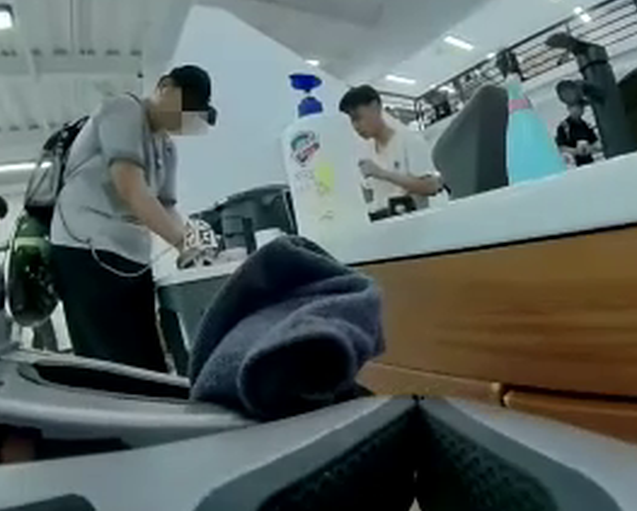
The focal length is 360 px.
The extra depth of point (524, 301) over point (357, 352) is 3 cm.
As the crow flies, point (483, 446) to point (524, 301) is 11 cm.
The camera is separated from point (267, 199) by 289 cm.
